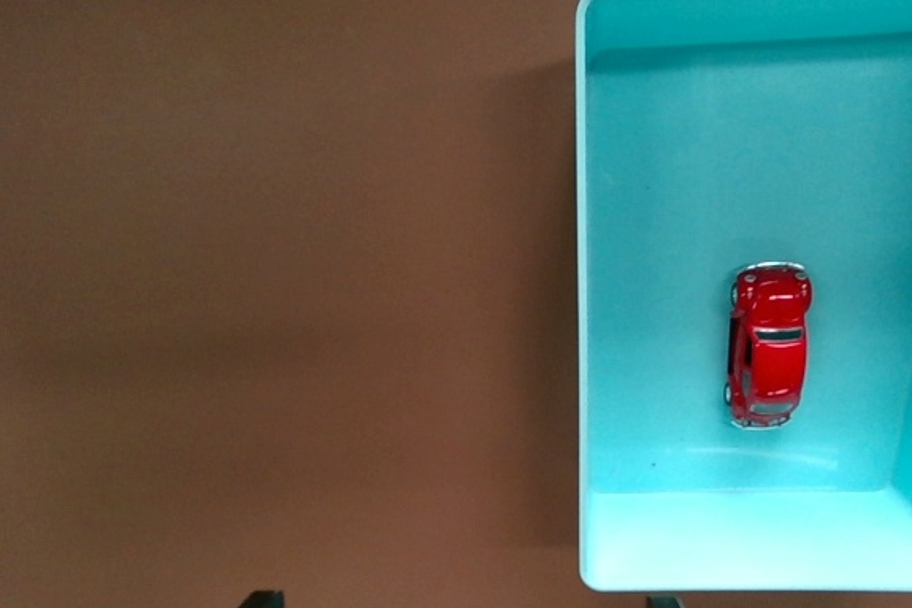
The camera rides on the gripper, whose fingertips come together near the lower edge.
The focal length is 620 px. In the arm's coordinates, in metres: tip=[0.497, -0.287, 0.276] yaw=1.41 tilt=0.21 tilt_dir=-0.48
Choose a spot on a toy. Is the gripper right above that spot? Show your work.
Toy: at (770, 343)
Where the gripper would land: (518, 344)
Error right in the picture ≈ 0.159 m
Error up in the picture ≈ 0.011 m
Picture right, in the arm's axes = (cos(yaw), sin(yaw)) = (cos(1.41), sin(1.41)) = (0.160, 0.987)
Picture up, in the arm's axes = (-sin(yaw), cos(yaw)) = (-0.987, 0.160)
Move = error right · picture right + error up · picture up = 0.159 · (0.160, 0.987) + 0.011 · (-0.987, 0.160) = (0.015, 0.159) m
Goal = tip + move = (0.497, -0.287) + (0.015, 0.159) = (0.512, -0.128) m
Length of the move = √(0.015² + 0.159²) = 0.160 m
Lined up (within 0.02 m)? 0.160 ≥ 0.02, so no
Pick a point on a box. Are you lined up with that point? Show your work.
Box: at (635, 548)
Where the gripper would land: (518, 344)
Error right in the picture ≈ 0.079 m
Error up in the picture ≈ -0.121 m
Picture right, in the arm's axes = (cos(yaw), sin(yaw)) = (cos(1.41), sin(1.41)) = (0.160, 0.987)
Picture up, in the arm's axes = (-sin(yaw), cos(yaw)) = (-0.987, 0.160)
Move = error right · picture right + error up · picture up = 0.079 · (0.160, 0.987) + (-0.121) · (-0.987, 0.160) = (0.132, 0.059) m
Goal = tip + move = (0.497, -0.287) + (0.132, 0.059) = (0.629, -0.228) m
Length of the move = √(0.132² + 0.059²) = 0.145 m
Lined up (within 0.02 m)? 0.145 ≥ 0.02, so no
